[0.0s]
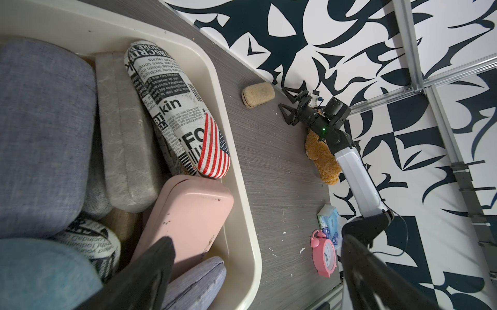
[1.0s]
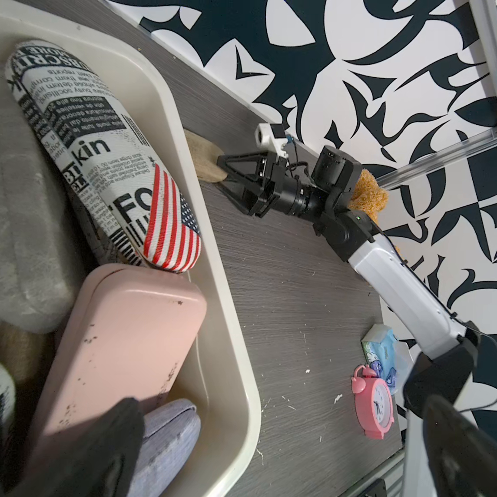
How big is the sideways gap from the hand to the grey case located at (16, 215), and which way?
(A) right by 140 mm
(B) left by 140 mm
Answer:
(B)
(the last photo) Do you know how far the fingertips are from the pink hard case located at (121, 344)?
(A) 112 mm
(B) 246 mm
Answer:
(A)
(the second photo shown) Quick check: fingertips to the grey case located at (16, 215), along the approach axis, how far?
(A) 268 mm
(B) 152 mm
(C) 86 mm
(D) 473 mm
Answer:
(C)
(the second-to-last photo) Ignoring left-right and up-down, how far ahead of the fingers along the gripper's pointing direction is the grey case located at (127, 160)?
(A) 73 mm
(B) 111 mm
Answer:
(A)
